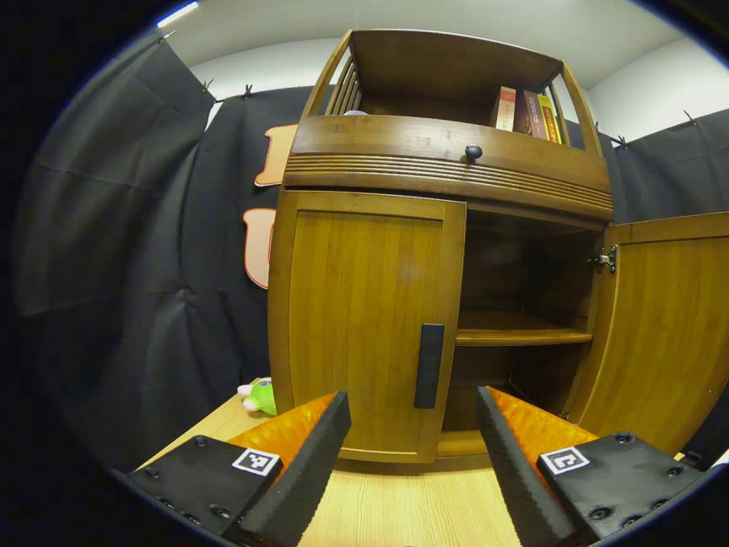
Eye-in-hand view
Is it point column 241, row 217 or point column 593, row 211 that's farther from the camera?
point column 241, row 217
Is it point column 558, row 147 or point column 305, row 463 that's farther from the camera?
point column 558, row 147
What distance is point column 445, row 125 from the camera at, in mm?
357 mm
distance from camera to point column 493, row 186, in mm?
344 mm
